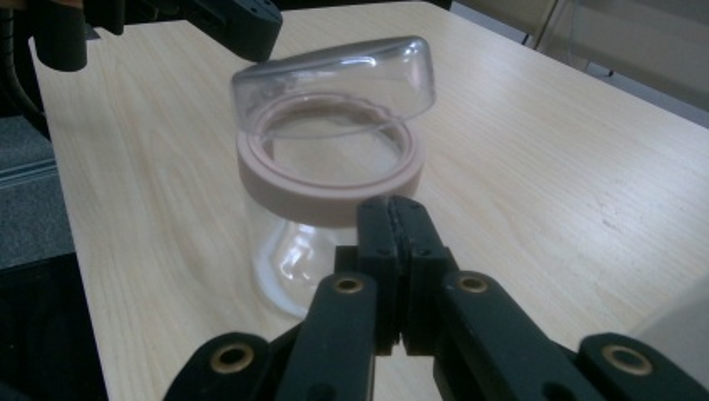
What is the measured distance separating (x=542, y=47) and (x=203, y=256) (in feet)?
4.927

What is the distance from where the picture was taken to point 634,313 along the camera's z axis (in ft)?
0.706

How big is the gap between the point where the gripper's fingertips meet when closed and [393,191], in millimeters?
12

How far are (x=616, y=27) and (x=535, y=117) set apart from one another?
42.44 inches

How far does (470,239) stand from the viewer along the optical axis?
0.804ft

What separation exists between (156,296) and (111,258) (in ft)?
0.136

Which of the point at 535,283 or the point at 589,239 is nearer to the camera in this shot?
the point at 535,283

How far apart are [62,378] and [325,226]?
0.867ft

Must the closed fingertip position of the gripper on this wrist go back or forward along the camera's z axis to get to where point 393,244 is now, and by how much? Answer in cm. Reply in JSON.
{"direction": "back", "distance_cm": 3.0}

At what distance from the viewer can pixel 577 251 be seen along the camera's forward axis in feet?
0.814

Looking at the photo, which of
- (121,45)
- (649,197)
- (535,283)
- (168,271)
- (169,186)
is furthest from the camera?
(121,45)

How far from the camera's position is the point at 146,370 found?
16.3 cm

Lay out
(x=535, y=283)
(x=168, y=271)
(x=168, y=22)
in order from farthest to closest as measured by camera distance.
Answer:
(x=168, y=22) → (x=535, y=283) → (x=168, y=271)

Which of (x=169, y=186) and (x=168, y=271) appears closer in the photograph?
(x=168, y=271)

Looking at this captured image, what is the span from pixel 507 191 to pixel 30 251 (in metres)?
1.200

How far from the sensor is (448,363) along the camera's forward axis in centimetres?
6.8

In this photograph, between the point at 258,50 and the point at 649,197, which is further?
the point at 649,197

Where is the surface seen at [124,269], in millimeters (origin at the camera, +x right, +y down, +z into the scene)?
(-127, 39, 200)

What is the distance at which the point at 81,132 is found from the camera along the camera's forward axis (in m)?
0.284

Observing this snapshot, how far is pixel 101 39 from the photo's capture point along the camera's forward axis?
0.403 metres

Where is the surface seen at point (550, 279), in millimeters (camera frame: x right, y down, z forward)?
(124, 50, 227)

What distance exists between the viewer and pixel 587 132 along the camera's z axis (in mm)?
377

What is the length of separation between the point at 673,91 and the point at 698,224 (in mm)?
1098

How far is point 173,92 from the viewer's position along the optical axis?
0.342m

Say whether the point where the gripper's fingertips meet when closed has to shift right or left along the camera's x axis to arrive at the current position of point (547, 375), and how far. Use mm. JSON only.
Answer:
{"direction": "right", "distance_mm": 17}

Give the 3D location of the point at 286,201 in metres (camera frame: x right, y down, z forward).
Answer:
(-0.024, 0.000, 0.130)

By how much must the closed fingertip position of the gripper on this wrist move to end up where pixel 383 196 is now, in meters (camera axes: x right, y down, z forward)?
(0.000, -0.008, 0.002)
